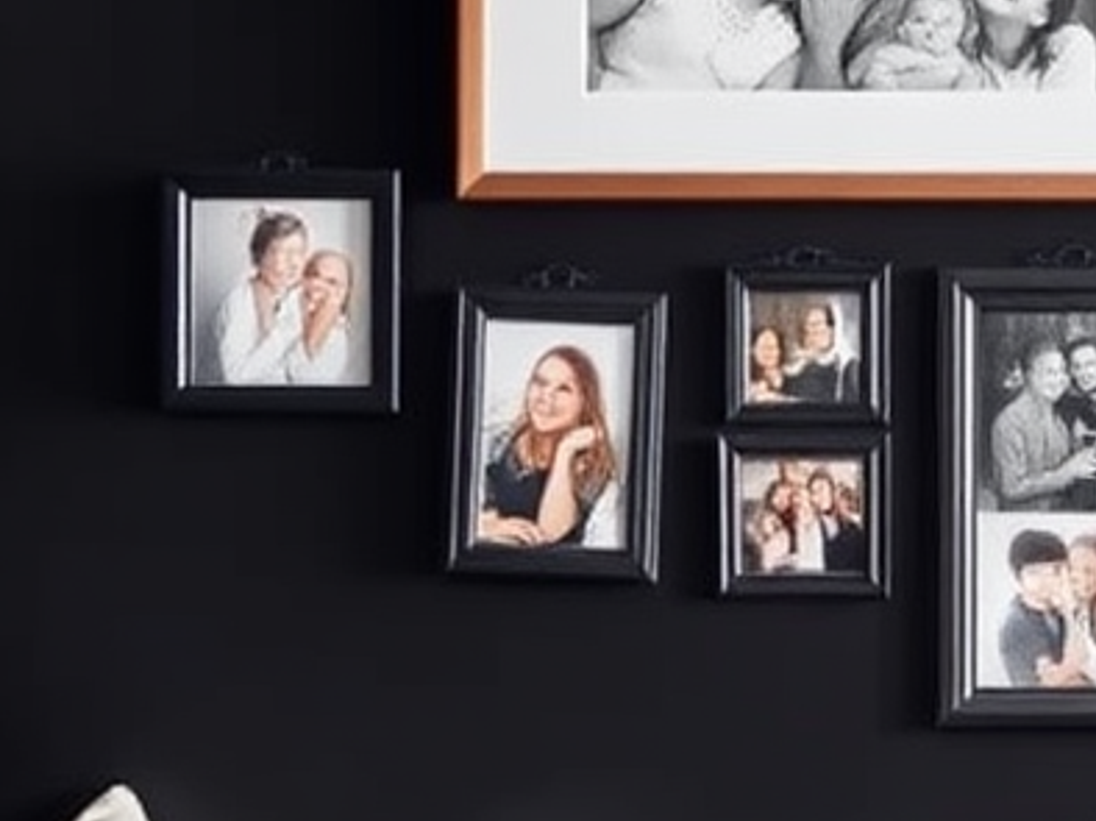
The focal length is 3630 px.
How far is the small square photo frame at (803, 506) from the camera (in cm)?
309.0
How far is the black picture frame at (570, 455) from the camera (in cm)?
307.4
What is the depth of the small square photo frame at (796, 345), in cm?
307.6
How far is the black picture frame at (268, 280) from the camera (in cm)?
306.4
